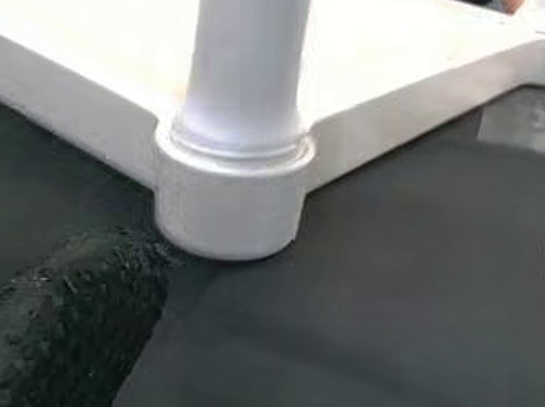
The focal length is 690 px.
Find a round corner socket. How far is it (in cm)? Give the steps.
Pixel: (228, 210)
Edge pixels: (156, 187), (303, 201)
Size in pixels = sqrt((303 - 156)^2 + (201 - 187)^2) = 148 px
Actual size: about 5.5 cm
Depth = focal length * actual size / size in pixels = 690 * 5.5 / 148 = 25.6 cm
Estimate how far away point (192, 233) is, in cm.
25.0
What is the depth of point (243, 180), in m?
0.24
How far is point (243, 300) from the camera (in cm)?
24.8
